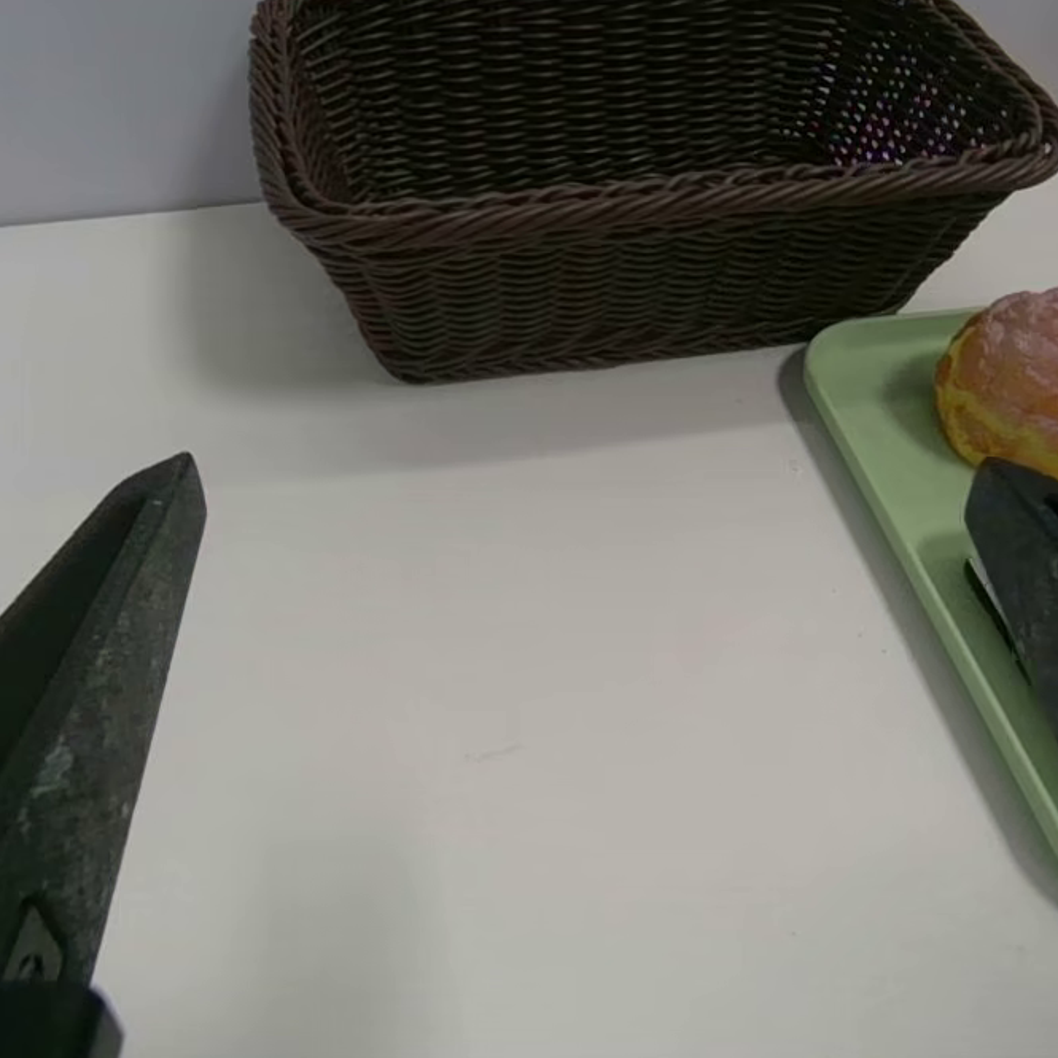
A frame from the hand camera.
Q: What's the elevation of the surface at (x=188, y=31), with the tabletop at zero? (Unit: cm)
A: about 8.7 cm
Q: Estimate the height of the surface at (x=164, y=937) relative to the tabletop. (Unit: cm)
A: about 0.0 cm
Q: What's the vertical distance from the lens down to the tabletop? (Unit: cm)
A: about 27.8 cm
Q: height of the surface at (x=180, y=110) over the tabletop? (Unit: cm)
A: about 5.0 cm
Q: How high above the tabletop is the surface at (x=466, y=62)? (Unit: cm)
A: about 7.0 cm
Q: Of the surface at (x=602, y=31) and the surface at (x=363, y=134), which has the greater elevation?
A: the surface at (x=602, y=31)
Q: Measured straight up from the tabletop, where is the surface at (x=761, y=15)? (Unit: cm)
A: about 8.1 cm
